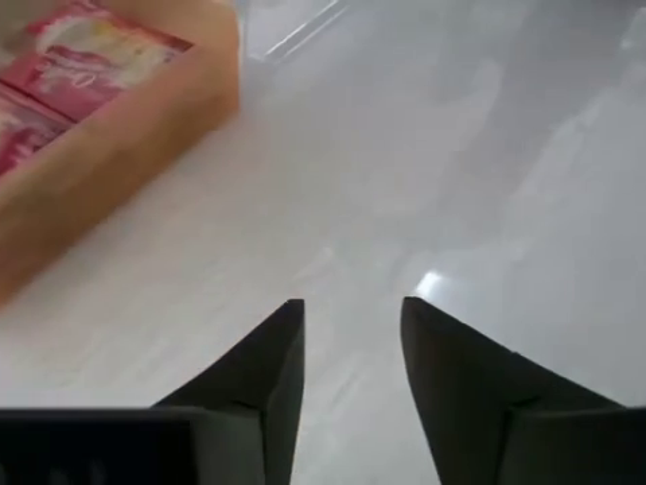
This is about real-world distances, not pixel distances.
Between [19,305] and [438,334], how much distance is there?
0.258 m

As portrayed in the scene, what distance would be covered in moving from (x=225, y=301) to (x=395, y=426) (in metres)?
0.111

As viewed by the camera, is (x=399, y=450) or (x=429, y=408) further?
(x=399, y=450)

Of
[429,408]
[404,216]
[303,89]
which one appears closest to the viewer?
[429,408]

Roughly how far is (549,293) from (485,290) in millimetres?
34

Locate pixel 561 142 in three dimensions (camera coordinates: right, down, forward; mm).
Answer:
(167, -70, 308)

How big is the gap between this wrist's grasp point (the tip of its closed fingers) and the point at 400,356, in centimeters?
12.2

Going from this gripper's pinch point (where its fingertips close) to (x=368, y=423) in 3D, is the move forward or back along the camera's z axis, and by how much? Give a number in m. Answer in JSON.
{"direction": "forward", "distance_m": 0.092}

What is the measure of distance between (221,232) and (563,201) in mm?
216

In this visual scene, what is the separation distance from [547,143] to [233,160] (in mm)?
221

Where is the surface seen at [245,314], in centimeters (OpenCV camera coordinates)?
(-4.3, 4.0, 23.8)

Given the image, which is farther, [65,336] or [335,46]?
[335,46]

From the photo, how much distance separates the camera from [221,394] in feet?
0.201

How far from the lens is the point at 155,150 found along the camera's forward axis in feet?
0.942

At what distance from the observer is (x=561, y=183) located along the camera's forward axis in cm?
28.5

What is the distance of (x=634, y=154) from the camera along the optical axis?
0.297 meters

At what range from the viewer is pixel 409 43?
1.284 ft

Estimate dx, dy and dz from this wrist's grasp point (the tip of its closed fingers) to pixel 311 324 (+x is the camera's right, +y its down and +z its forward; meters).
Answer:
(-0.013, 0.023, 0.124)

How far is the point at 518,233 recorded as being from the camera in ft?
0.864

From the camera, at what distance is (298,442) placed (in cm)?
19.8

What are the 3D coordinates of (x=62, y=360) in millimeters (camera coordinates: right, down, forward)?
(-138, 63, 226)

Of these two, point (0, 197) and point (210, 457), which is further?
point (0, 197)

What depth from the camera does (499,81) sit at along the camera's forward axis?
35.3 cm

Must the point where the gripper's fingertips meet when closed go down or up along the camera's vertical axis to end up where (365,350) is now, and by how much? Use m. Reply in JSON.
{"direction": "down", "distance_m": 0.035}

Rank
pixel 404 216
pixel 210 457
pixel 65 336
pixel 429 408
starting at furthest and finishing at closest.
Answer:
pixel 404 216 → pixel 65 336 → pixel 429 408 → pixel 210 457

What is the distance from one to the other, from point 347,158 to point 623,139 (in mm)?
192

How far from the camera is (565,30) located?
390 mm
